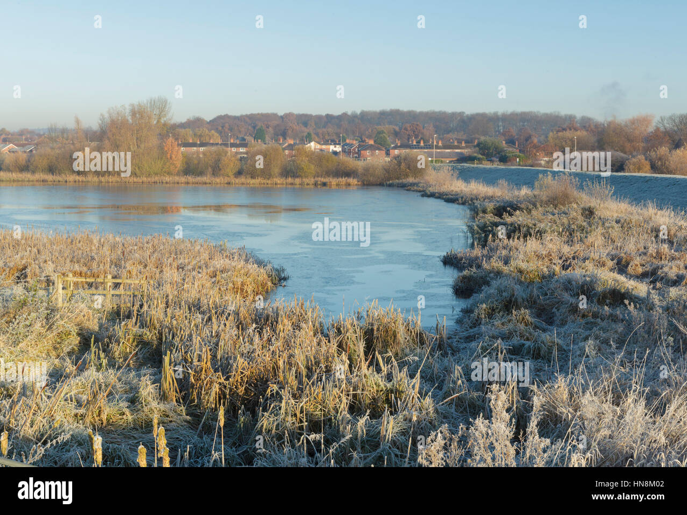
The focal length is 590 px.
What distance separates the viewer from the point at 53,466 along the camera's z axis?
3896 millimetres

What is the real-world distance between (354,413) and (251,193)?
36187 mm

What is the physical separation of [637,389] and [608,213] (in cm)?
1353

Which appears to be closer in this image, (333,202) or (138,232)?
(138,232)

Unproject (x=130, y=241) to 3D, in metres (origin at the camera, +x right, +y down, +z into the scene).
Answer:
(-5.04, -0.39, 14.01)

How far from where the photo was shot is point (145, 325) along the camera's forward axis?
297 inches

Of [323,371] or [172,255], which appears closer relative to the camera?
[323,371]

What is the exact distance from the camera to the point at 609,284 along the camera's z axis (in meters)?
9.09

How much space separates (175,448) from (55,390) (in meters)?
1.28

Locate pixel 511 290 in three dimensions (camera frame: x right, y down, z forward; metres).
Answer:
(2.65, 0.52, 9.37)

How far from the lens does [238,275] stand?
11453 mm

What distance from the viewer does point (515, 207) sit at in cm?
2129

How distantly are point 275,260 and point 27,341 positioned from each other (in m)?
8.87

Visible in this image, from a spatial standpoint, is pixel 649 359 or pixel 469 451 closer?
pixel 469 451

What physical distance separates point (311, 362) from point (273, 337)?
73 centimetres

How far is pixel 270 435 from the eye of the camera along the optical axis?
4.69m

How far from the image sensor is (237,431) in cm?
489

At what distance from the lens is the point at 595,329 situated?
7396mm

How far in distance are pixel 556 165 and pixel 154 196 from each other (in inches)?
1140

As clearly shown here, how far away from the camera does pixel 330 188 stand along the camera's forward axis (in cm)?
4693

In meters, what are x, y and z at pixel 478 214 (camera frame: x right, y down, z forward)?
(5.03, -1.59, 22.04)

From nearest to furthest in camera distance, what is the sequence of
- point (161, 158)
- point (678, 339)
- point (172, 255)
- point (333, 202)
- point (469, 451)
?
point (469, 451)
point (678, 339)
point (172, 255)
point (333, 202)
point (161, 158)

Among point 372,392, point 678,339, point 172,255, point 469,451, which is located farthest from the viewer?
point 172,255
